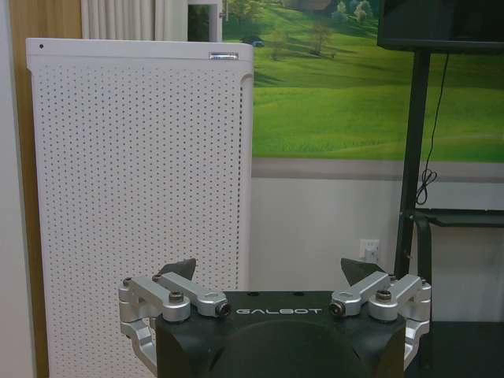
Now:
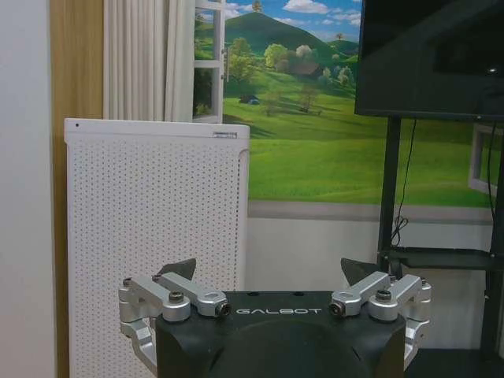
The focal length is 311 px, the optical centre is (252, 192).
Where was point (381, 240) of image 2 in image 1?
[404, 199]
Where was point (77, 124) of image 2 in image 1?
[41, 45]
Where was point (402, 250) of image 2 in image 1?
[428, 211]
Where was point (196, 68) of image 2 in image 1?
[190, 5]
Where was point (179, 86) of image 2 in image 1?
[171, 20]
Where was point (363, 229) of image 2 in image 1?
[383, 189]
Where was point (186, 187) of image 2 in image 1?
[177, 123]
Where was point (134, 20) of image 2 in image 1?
out of view
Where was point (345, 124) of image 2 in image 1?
[362, 69]
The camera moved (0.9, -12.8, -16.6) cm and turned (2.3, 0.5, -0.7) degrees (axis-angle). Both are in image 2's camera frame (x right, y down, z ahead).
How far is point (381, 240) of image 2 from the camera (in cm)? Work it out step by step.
Same point in image 1: (404, 199)
Lens distortion: small
Without the rotation = (404, 199) rotated by (-2.3, -0.5, 0.7) degrees = (401, 213)
Shift in y = 213 - 240 = -27 px
Pixels from centre = 213 - 192 = 21 px
Depth = (focal length * move down - pixels from centre * move ahead) / shift = (311 * (-12.8) - 21 * (-16.6)) / (-27) = (-3980.8 - (-348.6)) / (-27) = -3632.2 / (-27) = 134.5 cm
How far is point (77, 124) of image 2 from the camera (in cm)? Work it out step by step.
Same point in image 1: (41, 45)
Lens distortion: small
Without the rotation = (41, 45) rotated by (-2.3, -0.5, 0.7) degrees = (43, 57)
Shift in y = 57 - 124 = -67 px
Pixels from centre = 57 - 192 = -135 px
Depth = (focal length * move down - pixels from centre * move ahead) / shift = (311 * (-12.8) - (-135) * (-16.6)) / (-67) = (-3980.8 - 2241) / (-67) = -6221.8 / (-67) = 92.9 cm
